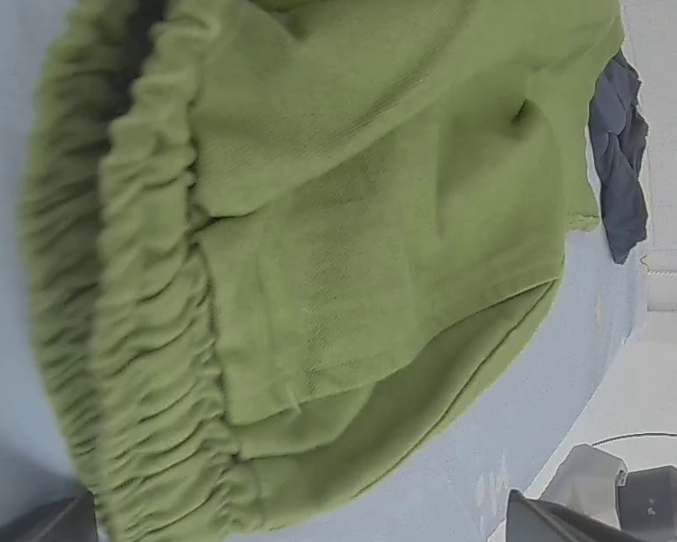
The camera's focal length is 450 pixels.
Q: how far away is the surface at [533, 263] from the camera in this shot
(in metres) Use a full sentence.
A: The surface at [533, 263] sits 0.178 m from the camera.
Q: Which is the more faraway one, the surface at [649, 386] or the surface at [469, 498]? Use a full sentence.
A: Of the surface at [649, 386] and the surface at [469, 498], the more distant from the viewpoint is the surface at [649, 386].
Q: When you look at this photo, can you tell me which of the two, the surface at [146, 491] or the surface at [514, 129], is positioned farther away from the camera that took it? Use a full sentence.
A: Of the surface at [146, 491] and the surface at [514, 129], the one farther from the camera is the surface at [514, 129].
Q: Which of the surface at [470, 429] and the surface at [30, 189] is at the greater distance from the camera? Use a full sentence.
A: Of the surface at [470, 429] and the surface at [30, 189], the camera is farther from the surface at [470, 429].
Q: What is the Euclidean distance between the surface at [649, 386] and the surface at [30, 189]? (in metres) Use a full sentence.
A: The real-world distance between the surface at [649, 386] and the surface at [30, 189] is approximately 0.854 m.
